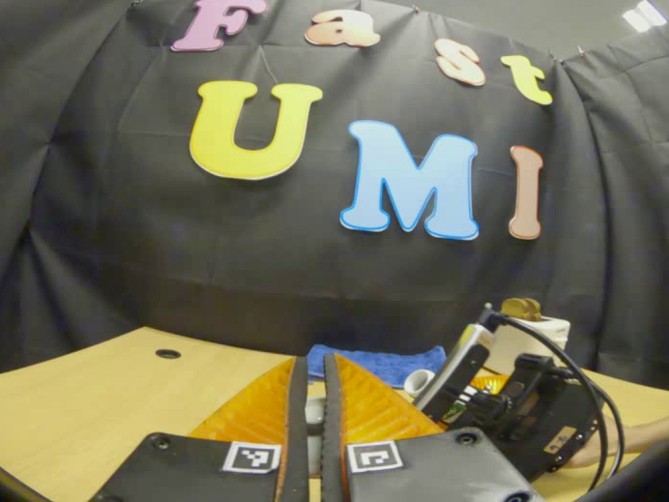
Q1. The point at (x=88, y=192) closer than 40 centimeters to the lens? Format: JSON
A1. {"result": false}

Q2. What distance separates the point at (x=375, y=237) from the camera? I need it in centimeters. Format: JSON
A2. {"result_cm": 75.5}

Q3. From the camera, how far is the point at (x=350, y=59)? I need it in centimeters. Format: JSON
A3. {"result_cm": 79.7}

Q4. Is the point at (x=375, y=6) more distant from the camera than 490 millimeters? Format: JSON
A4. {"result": true}

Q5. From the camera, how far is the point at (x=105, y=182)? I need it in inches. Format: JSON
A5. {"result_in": 25.7}

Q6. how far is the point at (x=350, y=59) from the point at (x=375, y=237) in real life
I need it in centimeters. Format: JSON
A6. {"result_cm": 64.4}

